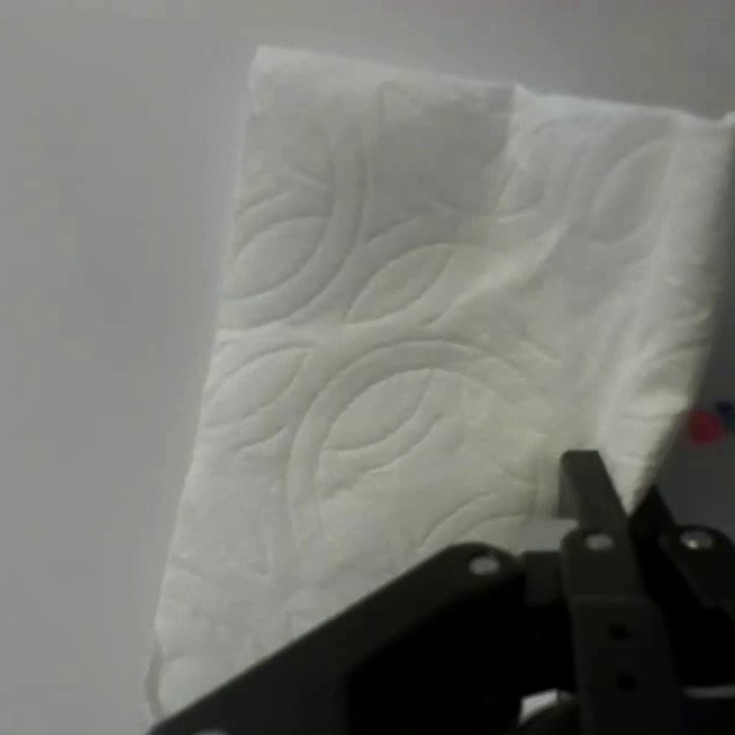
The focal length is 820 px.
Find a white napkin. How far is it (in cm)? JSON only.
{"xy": [486, 243], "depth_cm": 16.3}
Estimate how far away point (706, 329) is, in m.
0.14
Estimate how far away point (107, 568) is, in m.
0.18
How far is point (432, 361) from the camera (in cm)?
16.4
